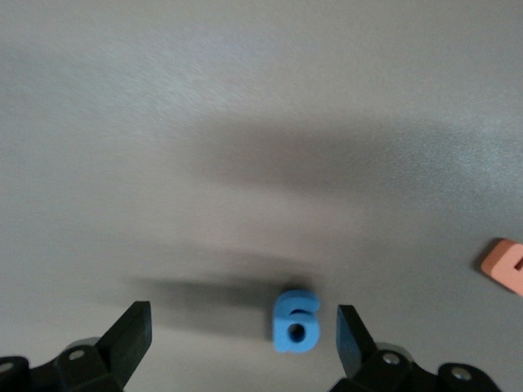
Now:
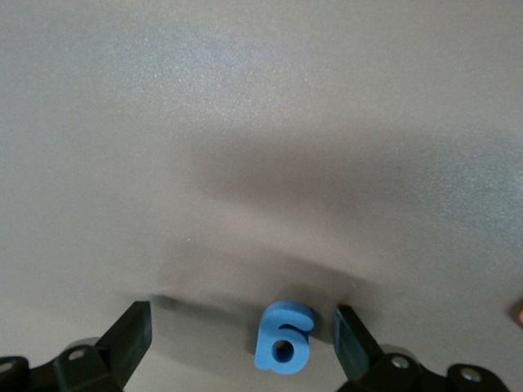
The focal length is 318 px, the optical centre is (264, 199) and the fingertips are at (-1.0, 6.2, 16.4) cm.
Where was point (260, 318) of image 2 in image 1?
[272, 304]
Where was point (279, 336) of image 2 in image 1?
[291, 321]
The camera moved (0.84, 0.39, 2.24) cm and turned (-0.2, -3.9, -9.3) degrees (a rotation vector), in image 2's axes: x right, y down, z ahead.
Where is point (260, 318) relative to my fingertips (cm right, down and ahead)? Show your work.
In image 1: (272, 304)
Lens distortion: small
With the camera's turn undone = (272, 304) rotated by (0.2, 3.9, 9.3) degrees = (277, 305)
Shift in x = 277 − 260 = 17 px
Pixels from centre = 277 − 264 = 13 px
Depth = (focal length × move right − pixels from centre × move ahead) ÷ shift = (318 × 0.84 − 13 × 2.24) ÷ 17 = (267.12 − 29.12) ÷ 17 = 238 ÷ 17 = 14.0 cm
Right of the camera = (x − centre x) × depth ÷ focal length = (260 − 264) × 14.0 ÷ 318 = -0.2 cm
Down from the camera = (y − centre y) × depth ÷ focal length = (318 − 199) × 14.0 ÷ 318 = 5.2 cm
From the fingertips = (right, down, depth) − fingertips = (-0.2, 5.2, 14.0) − (-1.0, 6.2, 16.4) = (0.8, -1.0, -2.4) cm
Between the fingers? maybe
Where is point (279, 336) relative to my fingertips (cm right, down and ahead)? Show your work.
In image 1: (291, 321)
Lens distortion: small
With the camera's turn undone = (291, 321) rotated by (0.2, 3.9, 9.3) degrees = (293, 325)
Shift in x = 293 − 279 = 14 px
Pixels from centre = 293 − 264 = 29 px
Depth = (focal length × move right − pixels from centre × move ahead) ÷ shift = (318 × 0.84 − 29 × 2.24) ÷ 14 = (267.12 − 64.96) ÷ 14 = 202.16 ÷ 14 = 14.4 cm
Right of the camera = (x − centre x) × depth ÷ focal length = (279 − 264) × 14.4 ÷ 318 = 0.7 cm
Down from the camera = (y − centre y) × depth ÷ focal length = (336 − 199) × 14.4 ÷ 318 = 6.2 cm
From the fingertips = (right, down, depth) − fingertips = (0.7, 6.2, 14.4) − (-1.0, 6.2, 16.4) = (1.7, 0.0, -2.0) cm
Between the fingers? yes
